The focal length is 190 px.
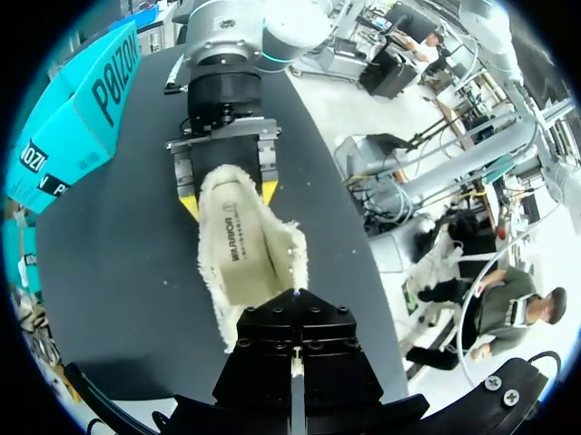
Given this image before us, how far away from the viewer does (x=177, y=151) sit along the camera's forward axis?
0.567ft

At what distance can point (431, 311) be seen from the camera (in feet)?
4.12

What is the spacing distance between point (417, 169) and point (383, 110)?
829mm

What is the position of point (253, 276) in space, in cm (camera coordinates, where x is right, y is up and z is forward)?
(-4.8, -6.3, 21.3)

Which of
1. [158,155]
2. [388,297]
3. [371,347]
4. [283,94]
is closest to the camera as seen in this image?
[158,155]

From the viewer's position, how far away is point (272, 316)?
80 mm

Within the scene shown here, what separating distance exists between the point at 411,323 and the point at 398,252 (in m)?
0.84

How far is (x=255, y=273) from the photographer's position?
215mm

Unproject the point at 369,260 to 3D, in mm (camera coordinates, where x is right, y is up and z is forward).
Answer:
(121, -62, 296)

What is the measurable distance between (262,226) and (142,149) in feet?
0.79

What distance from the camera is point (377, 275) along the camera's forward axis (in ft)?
0.97

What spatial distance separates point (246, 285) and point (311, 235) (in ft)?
0.38

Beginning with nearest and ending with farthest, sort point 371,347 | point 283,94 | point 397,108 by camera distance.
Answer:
point 371,347
point 283,94
point 397,108

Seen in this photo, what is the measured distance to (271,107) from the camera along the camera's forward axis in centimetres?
30.9

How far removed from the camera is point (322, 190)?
29.7 centimetres

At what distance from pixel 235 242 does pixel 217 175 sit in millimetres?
82

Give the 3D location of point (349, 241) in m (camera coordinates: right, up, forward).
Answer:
(0.085, -0.030, 0.291)

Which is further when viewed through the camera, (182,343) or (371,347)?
(371,347)

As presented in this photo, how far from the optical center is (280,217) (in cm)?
26.4

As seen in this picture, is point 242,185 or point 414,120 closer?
point 242,185

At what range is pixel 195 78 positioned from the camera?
0.360 feet

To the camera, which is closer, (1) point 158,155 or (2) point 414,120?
(1) point 158,155

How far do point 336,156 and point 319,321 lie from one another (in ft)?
3.60
